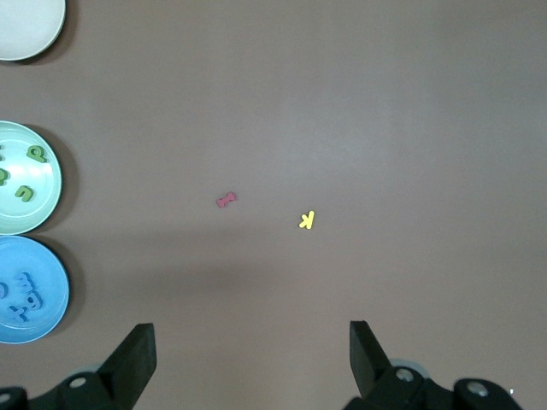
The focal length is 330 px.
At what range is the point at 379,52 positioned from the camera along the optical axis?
587 millimetres

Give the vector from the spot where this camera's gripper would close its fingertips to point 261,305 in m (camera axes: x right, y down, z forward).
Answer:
(-0.016, 0.126, 0.455)

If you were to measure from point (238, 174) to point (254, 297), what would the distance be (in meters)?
0.230

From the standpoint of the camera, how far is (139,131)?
59.2 centimetres

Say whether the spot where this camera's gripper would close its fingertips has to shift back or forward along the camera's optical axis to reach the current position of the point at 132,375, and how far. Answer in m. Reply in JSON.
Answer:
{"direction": "back", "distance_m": 0.041}

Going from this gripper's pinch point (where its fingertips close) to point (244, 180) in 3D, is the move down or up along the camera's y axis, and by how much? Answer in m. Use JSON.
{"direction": "up", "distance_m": 0.107}

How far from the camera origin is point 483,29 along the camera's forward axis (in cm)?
58.6

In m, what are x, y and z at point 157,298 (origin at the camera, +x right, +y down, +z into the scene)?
(-0.220, 0.172, 0.615)

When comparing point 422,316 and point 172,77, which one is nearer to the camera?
point 172,77

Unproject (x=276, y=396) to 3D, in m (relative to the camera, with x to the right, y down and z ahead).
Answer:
(0.002, 0.368, 0.634)

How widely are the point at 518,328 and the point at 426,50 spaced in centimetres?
55.1

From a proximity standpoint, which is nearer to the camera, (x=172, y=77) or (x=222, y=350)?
(x=172, y=77)

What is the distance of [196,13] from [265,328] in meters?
0.585

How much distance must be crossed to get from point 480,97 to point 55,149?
2.543ft

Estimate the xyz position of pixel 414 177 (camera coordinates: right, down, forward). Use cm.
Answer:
(25.4, -5.4, 60.4)

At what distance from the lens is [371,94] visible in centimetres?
59.2

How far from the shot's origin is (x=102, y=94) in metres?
0.586

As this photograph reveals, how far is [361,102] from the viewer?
593 mm

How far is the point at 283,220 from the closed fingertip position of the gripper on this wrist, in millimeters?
445

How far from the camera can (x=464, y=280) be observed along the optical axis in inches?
24.43

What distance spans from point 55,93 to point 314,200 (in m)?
0.503

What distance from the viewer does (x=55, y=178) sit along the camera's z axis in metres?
0.584

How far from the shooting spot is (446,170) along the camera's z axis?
0.604 metres

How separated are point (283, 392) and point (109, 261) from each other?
41.2 cm
